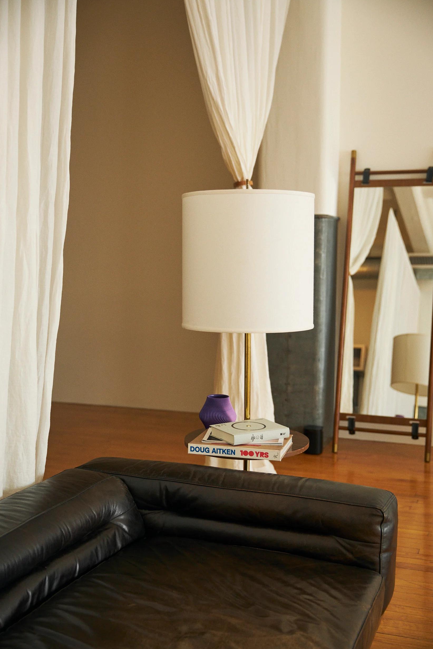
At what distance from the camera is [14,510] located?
1.67 metres

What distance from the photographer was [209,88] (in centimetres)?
327

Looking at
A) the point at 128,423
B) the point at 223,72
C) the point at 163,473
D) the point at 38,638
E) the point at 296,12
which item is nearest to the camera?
the point at 38,638

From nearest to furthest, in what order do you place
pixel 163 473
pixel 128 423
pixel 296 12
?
pixel 163 473 → pixel 296 12 → pixel 128 423

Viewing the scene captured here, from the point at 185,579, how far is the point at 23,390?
845 millimetres

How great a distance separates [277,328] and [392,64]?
10.1 ft

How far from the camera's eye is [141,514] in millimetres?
2004

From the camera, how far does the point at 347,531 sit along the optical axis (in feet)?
5.79

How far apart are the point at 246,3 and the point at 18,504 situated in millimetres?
2786

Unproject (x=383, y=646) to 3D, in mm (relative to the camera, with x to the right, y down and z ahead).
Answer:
(540, 1040, 2029)

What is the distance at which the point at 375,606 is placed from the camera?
1.59 meters

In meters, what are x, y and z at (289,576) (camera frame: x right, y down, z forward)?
(0.19, 0.67, 1.67)

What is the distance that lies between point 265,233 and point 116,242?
12.5 feet

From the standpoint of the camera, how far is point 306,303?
7.05ft

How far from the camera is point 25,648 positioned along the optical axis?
1.32 meters

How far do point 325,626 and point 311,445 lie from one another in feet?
9.26

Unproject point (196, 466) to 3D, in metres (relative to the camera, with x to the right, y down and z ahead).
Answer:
(-0.07, 0.47, 2.06)

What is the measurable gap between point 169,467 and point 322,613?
735 mm

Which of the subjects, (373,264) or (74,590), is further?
(373,264)

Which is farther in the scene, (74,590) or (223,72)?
(223,72)

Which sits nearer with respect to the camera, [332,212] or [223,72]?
[223,72]

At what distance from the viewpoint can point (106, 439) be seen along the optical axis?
179 inches

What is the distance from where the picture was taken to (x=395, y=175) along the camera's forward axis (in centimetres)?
437
